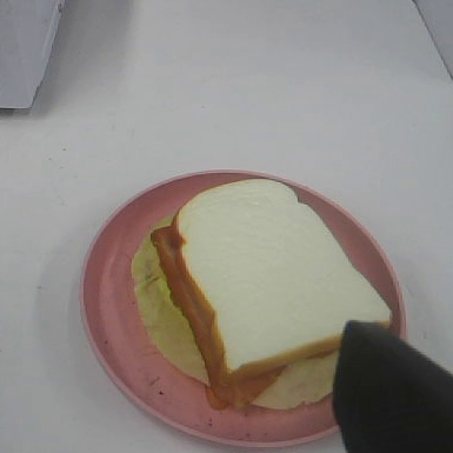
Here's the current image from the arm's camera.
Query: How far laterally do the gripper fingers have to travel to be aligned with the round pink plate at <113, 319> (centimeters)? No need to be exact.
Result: 2 cm to the left
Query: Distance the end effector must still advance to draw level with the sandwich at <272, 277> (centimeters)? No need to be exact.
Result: Roughly 22 cm
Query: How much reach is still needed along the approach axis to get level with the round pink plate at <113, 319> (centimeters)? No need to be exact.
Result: Roughly 24 cm
